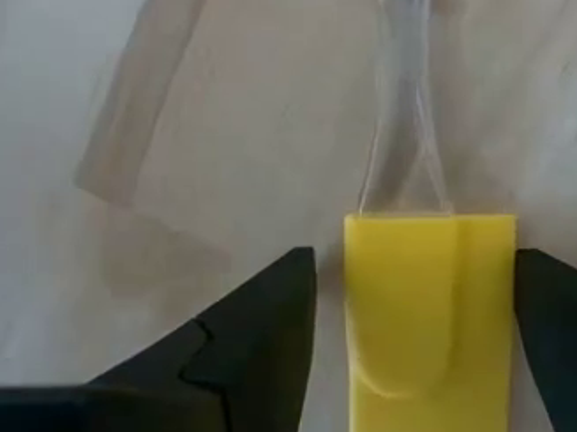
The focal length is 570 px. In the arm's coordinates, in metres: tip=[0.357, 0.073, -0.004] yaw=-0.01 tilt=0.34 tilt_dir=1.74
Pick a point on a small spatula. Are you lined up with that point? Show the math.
Small spatula: at (429, 312)
Going straight down, the gripper lands at: (417, 272)
Error right in the image ≈ 0.001 m
Error up in the image ≈ -0.004 m
Image right, in the arm's axes = (cos(yaw), sin(yaw)) = (cos(-0.01), sin(-0.01)) = (1.000, -0.010)
Image up, in the arm's axes = (-sin(yaw), cos(yaw)) = (0.010, 1.000)
Move = error right · image right + error up · image up = 0.001 · (1.000, -0.010) + (-0.004) · (0.010, 1.000) = (0.001, -0.004) m
Target = tip + move = (0.357, 0.073) + (0.001, -0.004) = (0.358, 0.069) m
Length of the move = √(0.001² + (-0.004)²) = 0.004 m
Lined up (within 0.02 m)? 0.004 < 0.02, so yes
